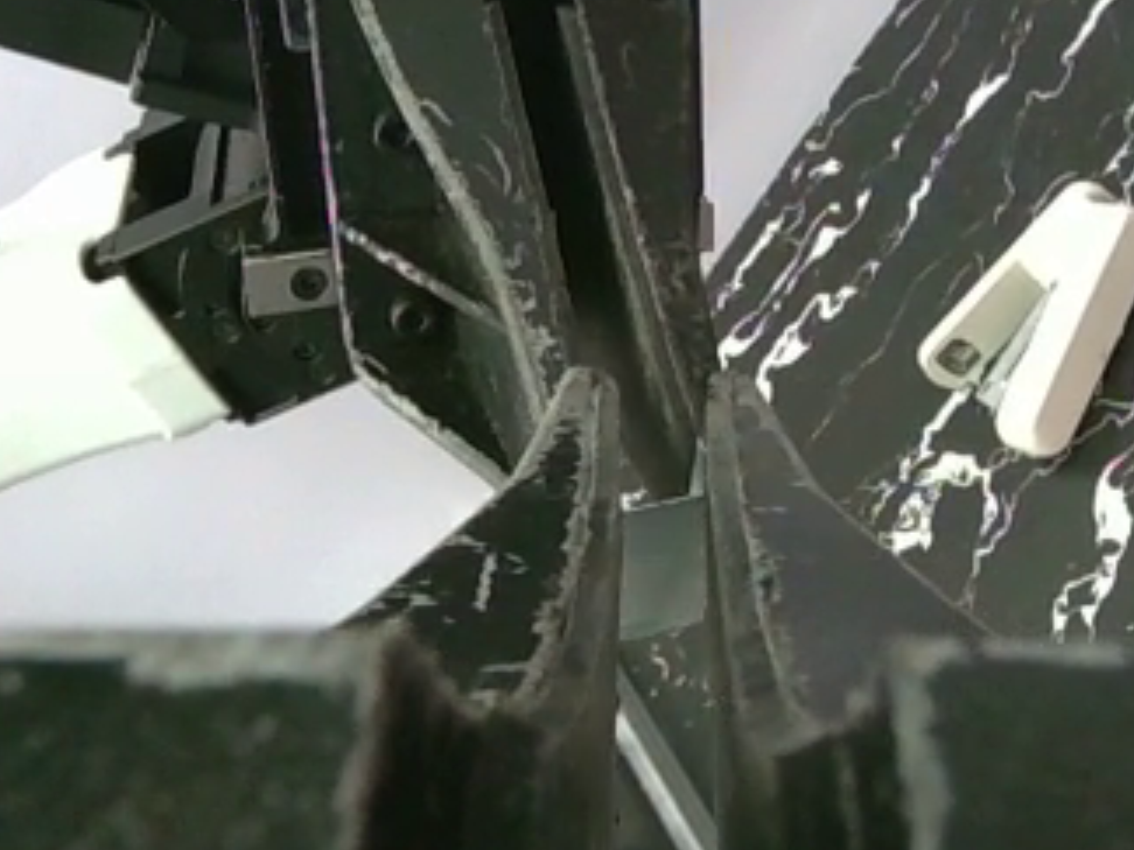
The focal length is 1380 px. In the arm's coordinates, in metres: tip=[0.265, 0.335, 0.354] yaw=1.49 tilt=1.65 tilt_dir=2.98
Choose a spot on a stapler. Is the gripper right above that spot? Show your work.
Stapler: at (1055, 309)
Going straight down, the gripper lands: right of the image
Gap right in the image: about -0.096 m
Gap up in the image: about 0.275 m
Image right, in the arm's axes = (cos(yaw), sin(yaw)) = (cos(1.49), sin(1.49)) = (0.081, 0.997)
Image up, in the arm's axes = (-sin(yaw), cos(yaw)) = (-0.997, 0.081)
Move = gap right * image right + gap up * image up = -0.096 * (0.081, 0.997) + 0.275 * (-0.997, 0.081) = (-0.282, -0.073) m
New position = tip + move = (0.265, 0.335) + (-0.282, -0.073) = (-0.017, 0.262) m
Length of the move = sqrt((-0.282)^2 + (-0.073)^2) = 0.291 m
Lined up (within 0.02 m)? 0.291 >= 0.02, so no
